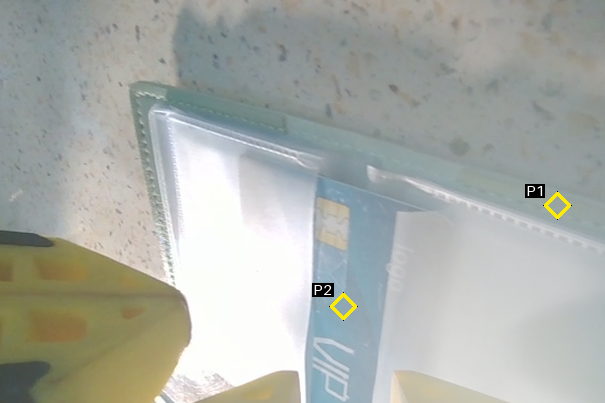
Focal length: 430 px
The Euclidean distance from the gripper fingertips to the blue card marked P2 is two centimetres.
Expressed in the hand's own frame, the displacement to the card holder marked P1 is four centimetres to the right, four centimetres up and zero centimetres back.
